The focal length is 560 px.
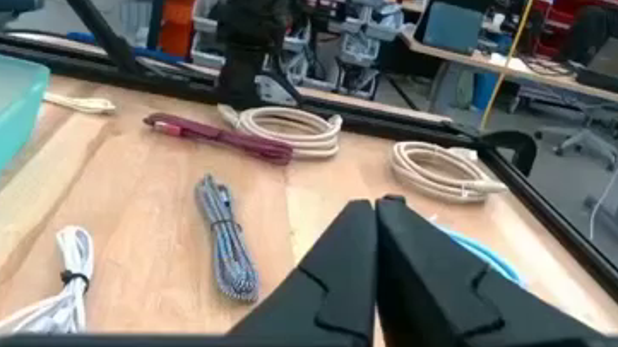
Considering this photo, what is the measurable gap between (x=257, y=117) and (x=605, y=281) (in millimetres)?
426

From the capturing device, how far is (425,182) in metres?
0.634

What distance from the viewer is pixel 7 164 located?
0.471m

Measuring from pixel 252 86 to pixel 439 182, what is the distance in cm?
27.6

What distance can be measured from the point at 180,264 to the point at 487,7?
84.28 inches

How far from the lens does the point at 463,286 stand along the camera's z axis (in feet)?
0.228

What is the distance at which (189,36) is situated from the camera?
8.519ft

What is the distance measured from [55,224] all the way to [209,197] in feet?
0.412

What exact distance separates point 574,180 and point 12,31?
3.479 metres

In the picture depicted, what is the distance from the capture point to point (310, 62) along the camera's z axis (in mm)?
2457

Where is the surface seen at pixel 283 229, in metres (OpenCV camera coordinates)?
(-0.022, 0.048, 0.485)

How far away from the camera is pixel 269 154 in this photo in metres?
0.610

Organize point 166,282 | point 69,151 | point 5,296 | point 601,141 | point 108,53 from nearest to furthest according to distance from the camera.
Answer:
point 5,296 < point 166,282 < point 69,151 < point 108,53 < point 601,141

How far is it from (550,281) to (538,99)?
187.81 inches

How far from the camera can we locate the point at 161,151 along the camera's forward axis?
571mm

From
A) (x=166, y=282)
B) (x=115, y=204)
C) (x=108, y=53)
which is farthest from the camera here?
(x=108, y=53)

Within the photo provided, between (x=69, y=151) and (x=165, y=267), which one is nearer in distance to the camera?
(x=165, y=267)

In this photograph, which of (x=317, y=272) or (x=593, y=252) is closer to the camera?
(x=317, y=272)

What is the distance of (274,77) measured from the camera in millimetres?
764

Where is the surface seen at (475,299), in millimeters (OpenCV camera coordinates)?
(20, 15, 66)

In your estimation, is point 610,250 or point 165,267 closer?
point 165,267

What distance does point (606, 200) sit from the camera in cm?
321.3

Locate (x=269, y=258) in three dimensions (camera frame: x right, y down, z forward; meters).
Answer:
(-0.031, 0.066, 0.439)
